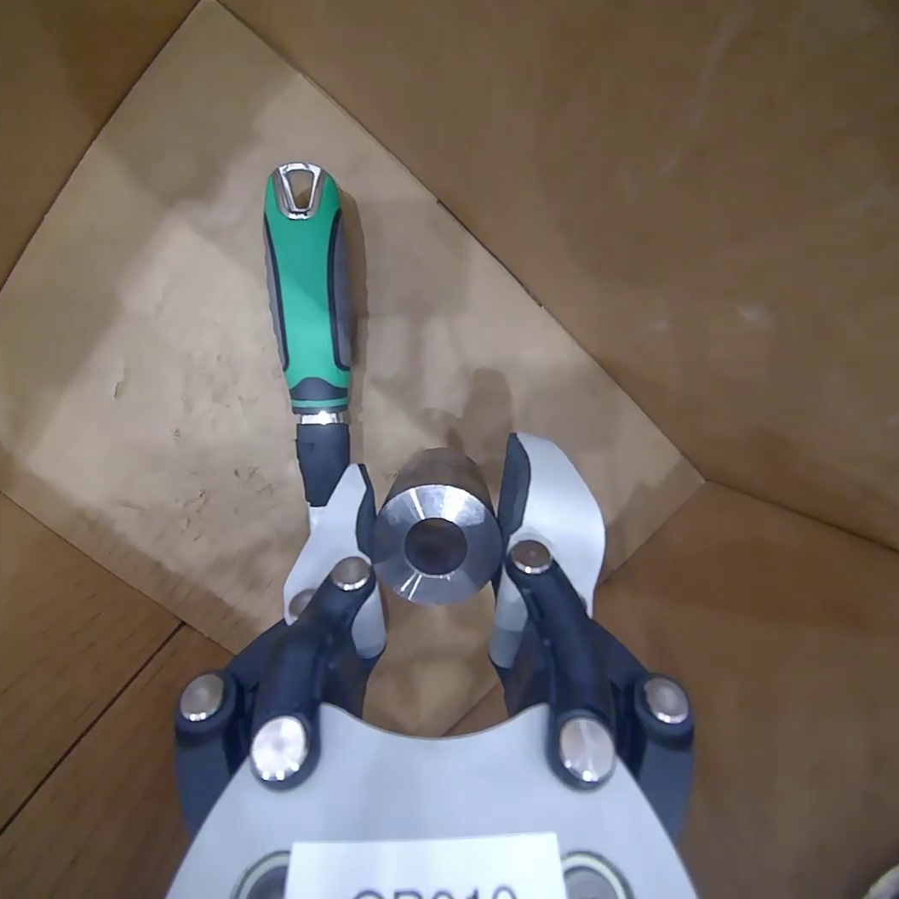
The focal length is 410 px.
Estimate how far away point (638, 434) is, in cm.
18.5
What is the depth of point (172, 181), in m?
0.153
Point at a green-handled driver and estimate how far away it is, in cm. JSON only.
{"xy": [304, 226], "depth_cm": 13.2}
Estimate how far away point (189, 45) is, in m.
0.137
